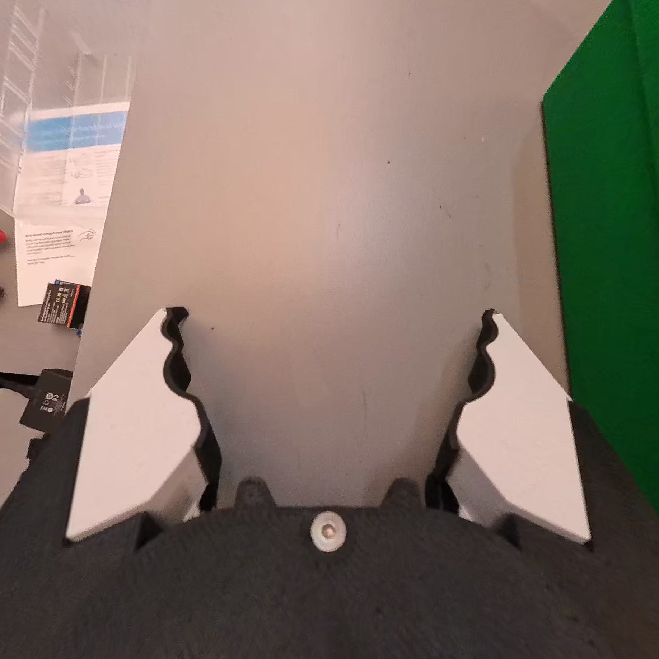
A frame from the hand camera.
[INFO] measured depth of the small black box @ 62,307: 36 centimetres
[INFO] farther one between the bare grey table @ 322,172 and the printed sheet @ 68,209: the printed sheet
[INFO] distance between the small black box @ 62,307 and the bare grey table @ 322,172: 39 centimetres
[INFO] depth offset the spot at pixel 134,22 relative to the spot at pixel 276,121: 23 centimetres
